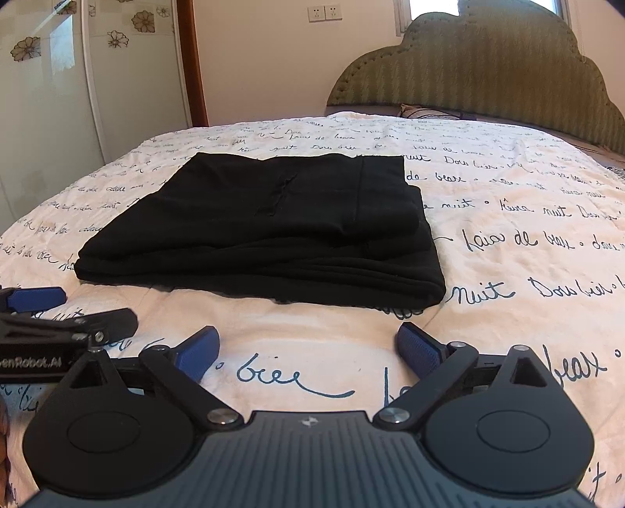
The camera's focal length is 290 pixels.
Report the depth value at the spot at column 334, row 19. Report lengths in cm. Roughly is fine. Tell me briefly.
The camera is separated from the spot at column 334, row 19 by 112 centimetres.

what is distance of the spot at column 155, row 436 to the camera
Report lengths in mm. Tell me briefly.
Looking through the camera, the spot at column 155, row 436 is about 46 millimetres away.

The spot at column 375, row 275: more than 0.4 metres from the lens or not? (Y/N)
N

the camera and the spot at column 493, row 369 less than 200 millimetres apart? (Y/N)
Y

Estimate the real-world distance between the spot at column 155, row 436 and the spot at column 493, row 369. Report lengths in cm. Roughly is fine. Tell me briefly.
Straight-line distance, the spot at column 155, row 436 to the spot at column 493, row 369: 10 centimetres.

